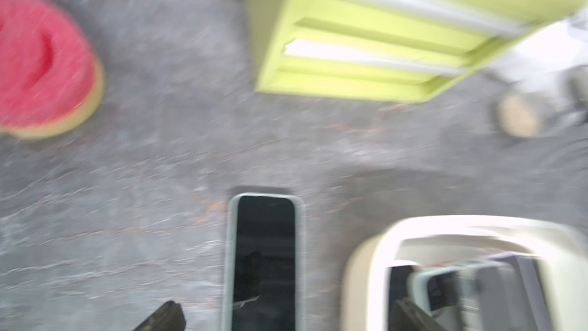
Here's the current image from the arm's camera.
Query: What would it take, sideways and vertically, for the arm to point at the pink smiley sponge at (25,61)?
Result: left 196 millimeters, then up 87 millimeters
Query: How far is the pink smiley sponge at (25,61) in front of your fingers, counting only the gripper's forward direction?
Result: 128 millimeters
